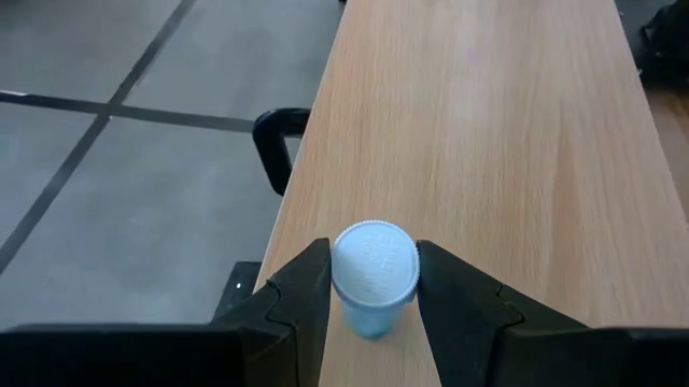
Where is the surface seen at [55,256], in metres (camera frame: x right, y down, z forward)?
(-1.037, 0.214, 1.228)

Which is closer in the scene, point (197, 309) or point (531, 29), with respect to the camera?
point (531, 29)

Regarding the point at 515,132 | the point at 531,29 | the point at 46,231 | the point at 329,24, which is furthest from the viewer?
the point at 329,24

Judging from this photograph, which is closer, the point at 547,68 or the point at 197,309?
the point at 547,68

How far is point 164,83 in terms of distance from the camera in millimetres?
1619

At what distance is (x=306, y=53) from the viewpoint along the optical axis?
5.482ft

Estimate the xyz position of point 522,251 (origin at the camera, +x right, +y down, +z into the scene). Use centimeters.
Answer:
(10.0, 3.1, 19.7)

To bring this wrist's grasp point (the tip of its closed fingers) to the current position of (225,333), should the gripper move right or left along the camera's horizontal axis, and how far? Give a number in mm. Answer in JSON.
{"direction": "left", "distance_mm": 22}

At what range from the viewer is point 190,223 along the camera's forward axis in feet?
4.167

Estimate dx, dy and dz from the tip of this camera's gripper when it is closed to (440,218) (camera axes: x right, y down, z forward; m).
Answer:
(0.046, -0.006, 0.097)

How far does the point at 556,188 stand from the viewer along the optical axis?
21.3cm

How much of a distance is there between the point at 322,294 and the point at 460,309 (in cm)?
3.0

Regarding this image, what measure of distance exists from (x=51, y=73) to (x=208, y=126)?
0.925 m

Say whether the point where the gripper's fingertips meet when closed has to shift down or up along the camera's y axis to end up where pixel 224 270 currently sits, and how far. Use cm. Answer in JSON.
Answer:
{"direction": "down", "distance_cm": 23.2}

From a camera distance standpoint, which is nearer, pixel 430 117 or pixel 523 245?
pixel 523 245

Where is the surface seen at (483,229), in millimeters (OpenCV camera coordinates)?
(80, 19, 203)

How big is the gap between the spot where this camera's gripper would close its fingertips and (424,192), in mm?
114

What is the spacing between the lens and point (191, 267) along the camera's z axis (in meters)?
1.190

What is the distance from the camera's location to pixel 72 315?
1.128 m

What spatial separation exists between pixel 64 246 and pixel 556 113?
5.110 ft

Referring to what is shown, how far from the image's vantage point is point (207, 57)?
169.0 cm

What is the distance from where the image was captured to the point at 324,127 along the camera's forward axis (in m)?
0.243

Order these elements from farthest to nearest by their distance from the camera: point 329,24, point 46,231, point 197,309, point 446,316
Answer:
point 329,24, point 46,231, point 197,309, point 446,316

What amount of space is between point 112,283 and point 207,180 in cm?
47.6

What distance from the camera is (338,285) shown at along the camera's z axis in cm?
9.1

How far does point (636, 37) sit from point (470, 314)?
1.554 ft

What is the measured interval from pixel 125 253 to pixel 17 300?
1.167ft
